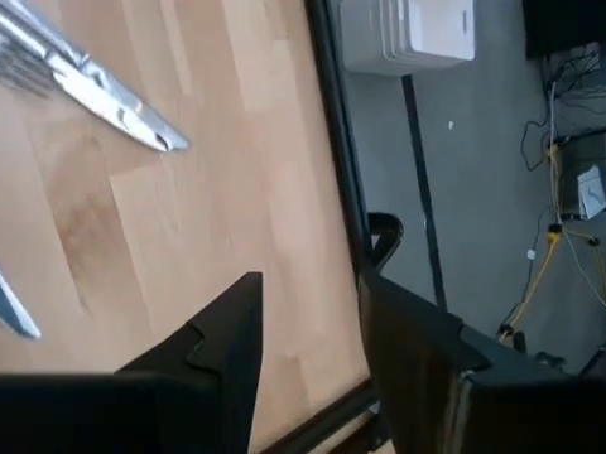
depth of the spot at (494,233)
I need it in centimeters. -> Maybe 227 centimeters.
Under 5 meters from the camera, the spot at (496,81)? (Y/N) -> Y
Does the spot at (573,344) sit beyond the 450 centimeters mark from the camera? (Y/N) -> N
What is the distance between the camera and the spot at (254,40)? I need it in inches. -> It's 16 inches away.
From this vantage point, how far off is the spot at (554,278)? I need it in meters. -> That's 2.73 meters.
